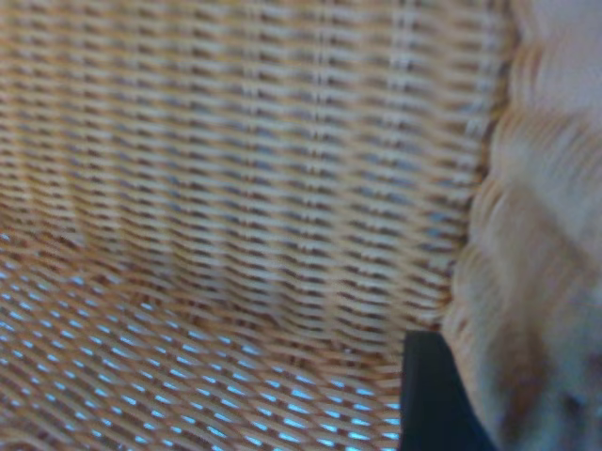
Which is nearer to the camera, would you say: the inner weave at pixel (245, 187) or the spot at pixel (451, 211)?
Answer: The spot at pixel (451, 211).
